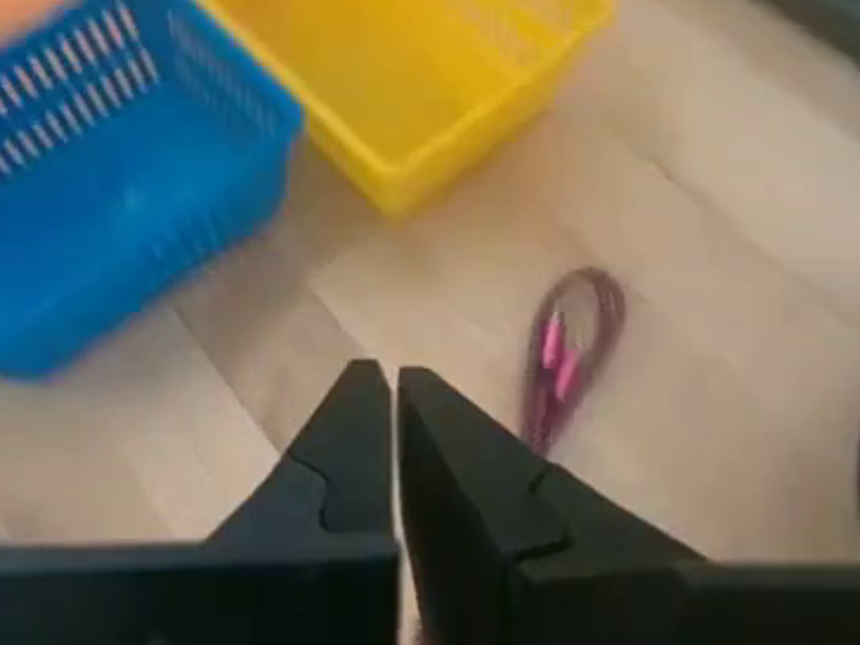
To get the yellow basket at (414, 20) onto the blue basket at (79, 168), is the required image direction down or up? Answer: Down.
Lateral avoidance of the yellow basket at (414, 20): which direction should the gripper move? Answer: Left.
which way does the yellow basket at (414, 20) need to move to get to the blue basket at (79, 168)? left or right? Answer: Left.
Moving the gripper 10 cm ahead, are its fingertips carried past the yellow basket at (414, 20)? Answer: No.
